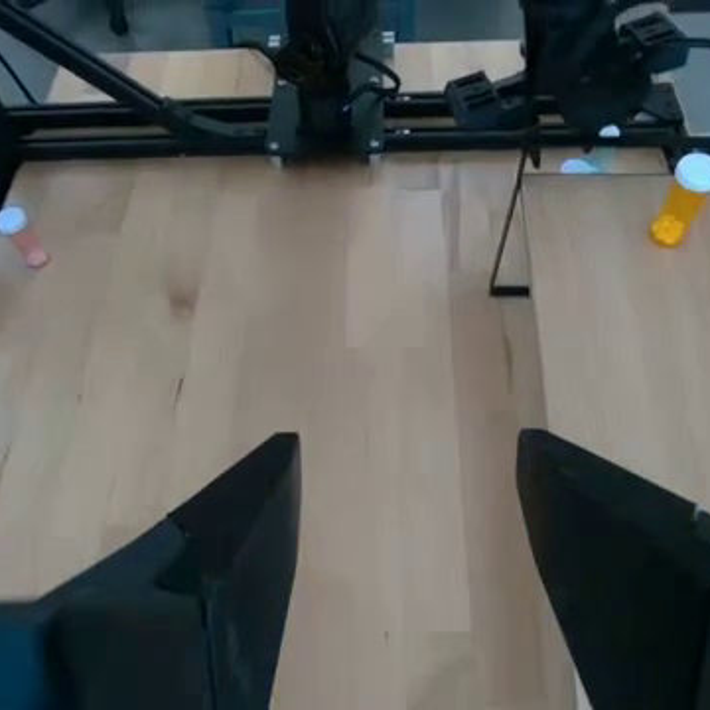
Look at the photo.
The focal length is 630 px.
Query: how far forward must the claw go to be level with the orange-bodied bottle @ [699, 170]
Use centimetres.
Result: 29.4 centimetres or so.
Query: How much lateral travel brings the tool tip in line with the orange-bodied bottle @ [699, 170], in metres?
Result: Estimate: 0.195 metres to the right.
